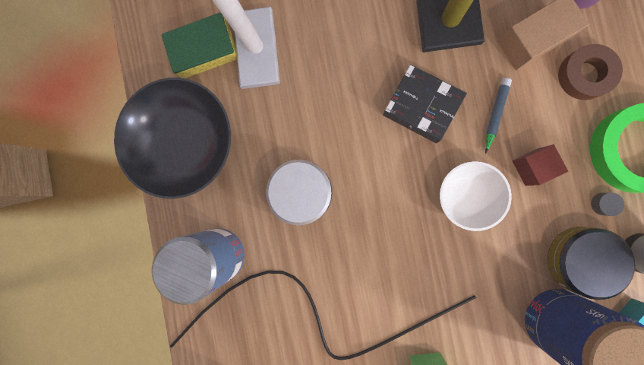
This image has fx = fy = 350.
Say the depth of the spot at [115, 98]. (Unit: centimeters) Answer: 135.5 cm
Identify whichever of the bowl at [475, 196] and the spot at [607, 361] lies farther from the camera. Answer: The bowl at [475, 196]
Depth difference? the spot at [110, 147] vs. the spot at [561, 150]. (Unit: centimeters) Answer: 88.8 cm
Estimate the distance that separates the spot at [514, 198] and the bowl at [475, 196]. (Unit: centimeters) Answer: 5.1 cm
